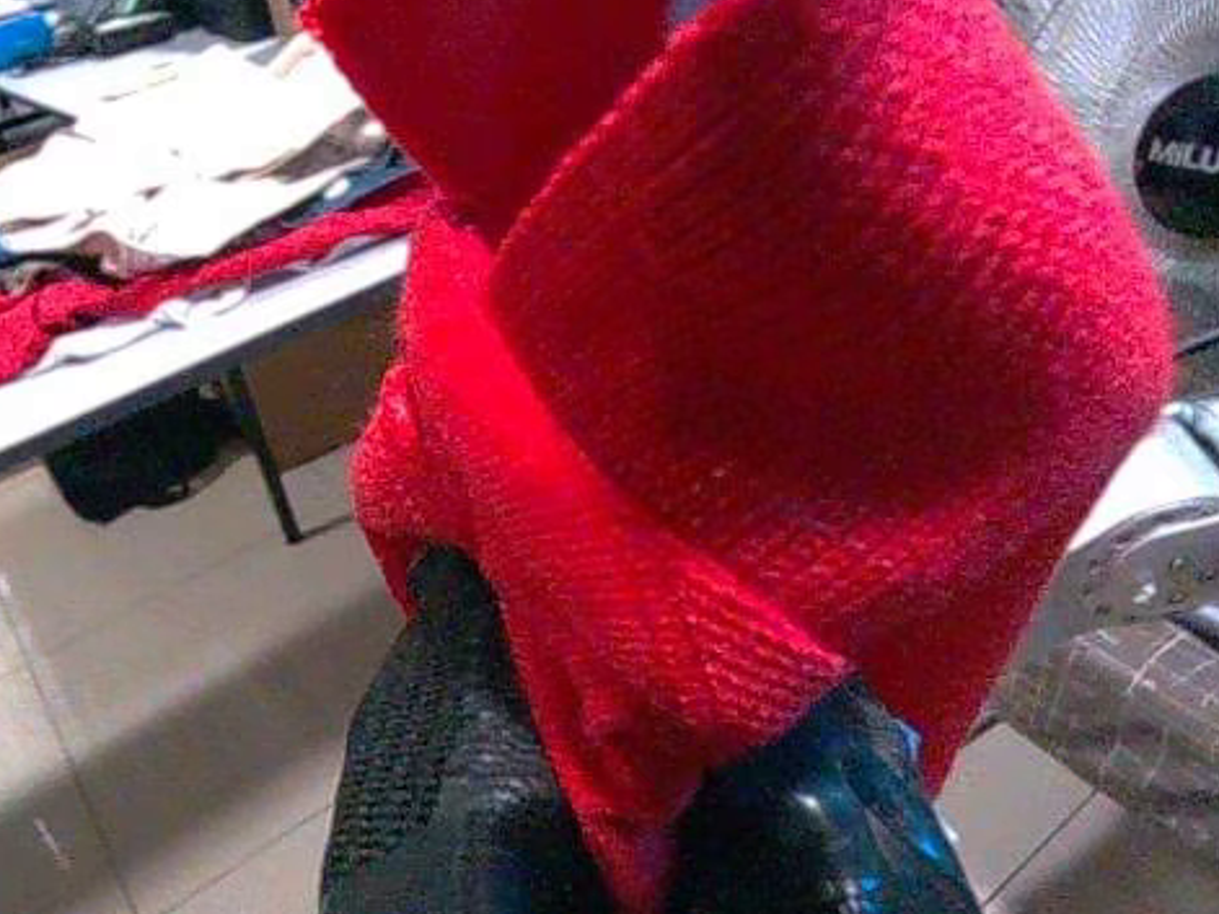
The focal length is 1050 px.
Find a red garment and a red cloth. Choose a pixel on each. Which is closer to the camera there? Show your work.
Red garment: pixel (780, 368), depth ≈ 5.5 cm
Red cloth: pixel (14, 324), depth ≈ 79.4 cm
Depths: 5.5 < 79.4
Answer: red garment
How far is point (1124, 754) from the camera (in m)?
0.737
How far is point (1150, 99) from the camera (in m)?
0.624
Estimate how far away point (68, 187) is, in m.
0.842
